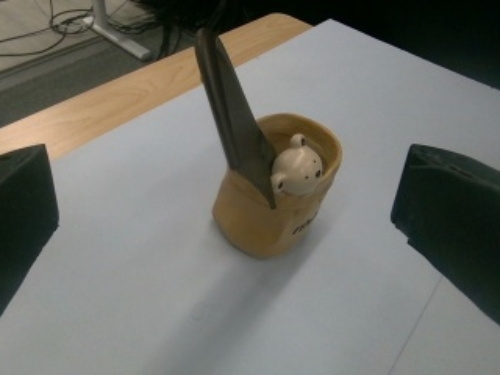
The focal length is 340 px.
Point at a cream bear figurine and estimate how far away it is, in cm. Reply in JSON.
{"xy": [299, 163], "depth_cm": 18.4}
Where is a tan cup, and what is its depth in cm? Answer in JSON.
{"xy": [264, 230], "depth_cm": 22.9}
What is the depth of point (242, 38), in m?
0.525
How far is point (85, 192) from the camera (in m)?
0.285
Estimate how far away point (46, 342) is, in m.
0.208
